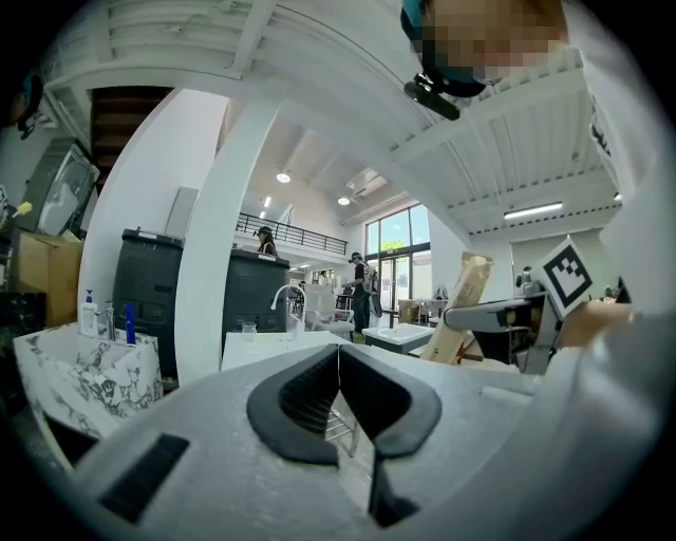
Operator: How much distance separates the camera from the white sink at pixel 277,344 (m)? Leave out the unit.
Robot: 0.88
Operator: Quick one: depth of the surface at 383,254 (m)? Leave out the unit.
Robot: 6.53
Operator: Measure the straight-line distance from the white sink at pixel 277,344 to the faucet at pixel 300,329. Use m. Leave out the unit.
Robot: 0.18
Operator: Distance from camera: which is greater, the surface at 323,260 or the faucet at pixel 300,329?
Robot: surface at 323,260
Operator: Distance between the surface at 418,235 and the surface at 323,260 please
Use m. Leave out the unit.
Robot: 3.98
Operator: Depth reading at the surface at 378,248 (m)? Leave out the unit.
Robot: 6.81
